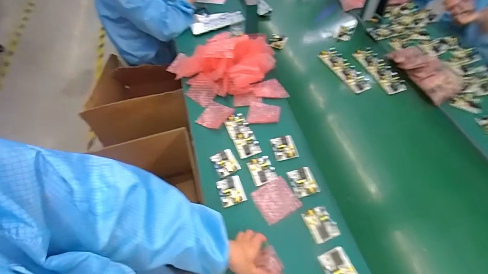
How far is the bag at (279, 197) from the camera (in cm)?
67.9
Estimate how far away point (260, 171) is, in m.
0.714
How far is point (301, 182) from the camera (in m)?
0.690
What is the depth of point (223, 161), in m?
0.736
